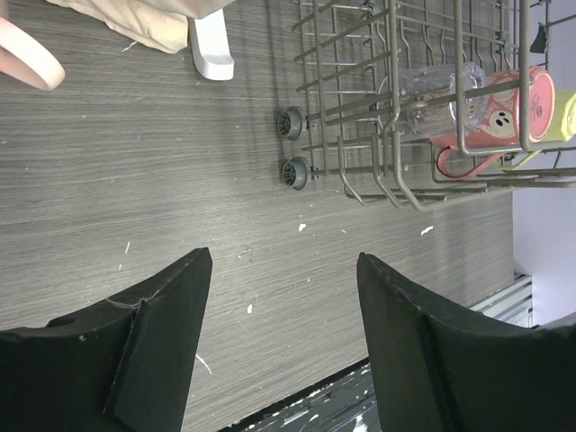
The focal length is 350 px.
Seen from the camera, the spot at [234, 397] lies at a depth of 14.3 in.
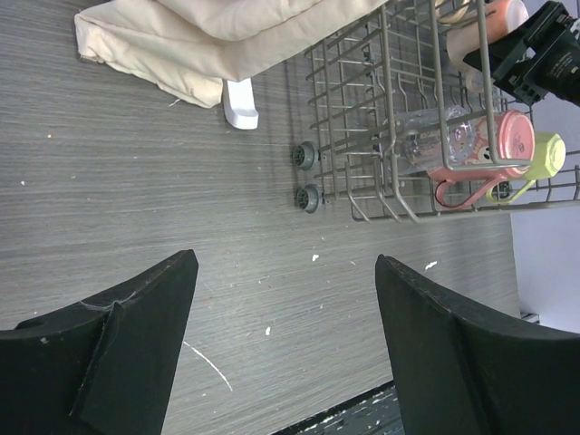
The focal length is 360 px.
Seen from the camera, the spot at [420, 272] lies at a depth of 22.0 in.
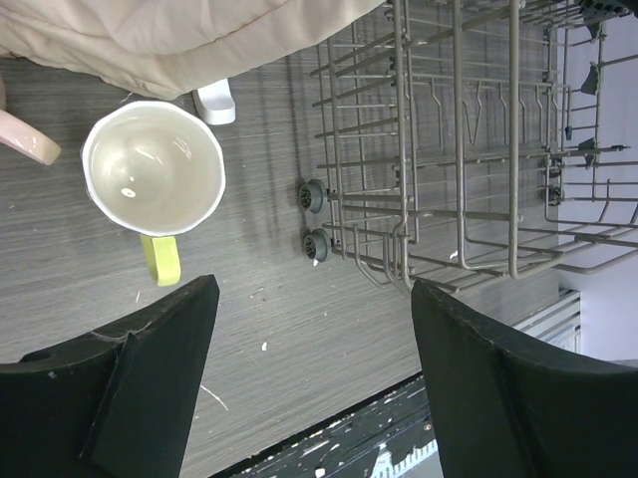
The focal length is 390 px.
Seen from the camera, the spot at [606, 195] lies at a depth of 26.8 in.
